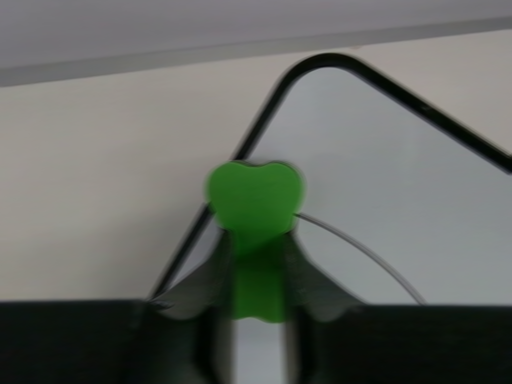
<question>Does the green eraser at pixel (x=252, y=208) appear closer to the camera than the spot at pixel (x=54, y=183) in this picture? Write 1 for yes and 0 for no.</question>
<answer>1</answer>
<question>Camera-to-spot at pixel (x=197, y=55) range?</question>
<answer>357 mm</answer>
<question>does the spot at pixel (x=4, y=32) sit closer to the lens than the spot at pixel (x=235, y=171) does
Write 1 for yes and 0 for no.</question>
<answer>0</answer>
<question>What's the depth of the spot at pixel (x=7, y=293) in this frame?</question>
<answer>262 mm</answer>
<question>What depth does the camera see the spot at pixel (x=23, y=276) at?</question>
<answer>268 mm</answer>
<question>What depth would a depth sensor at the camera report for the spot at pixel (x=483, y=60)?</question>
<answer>420 mm</answer>
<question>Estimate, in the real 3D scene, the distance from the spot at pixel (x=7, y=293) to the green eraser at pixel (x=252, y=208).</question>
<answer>238 mm</answer>
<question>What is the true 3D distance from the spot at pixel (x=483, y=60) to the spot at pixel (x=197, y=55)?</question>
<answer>355 mm</answer>
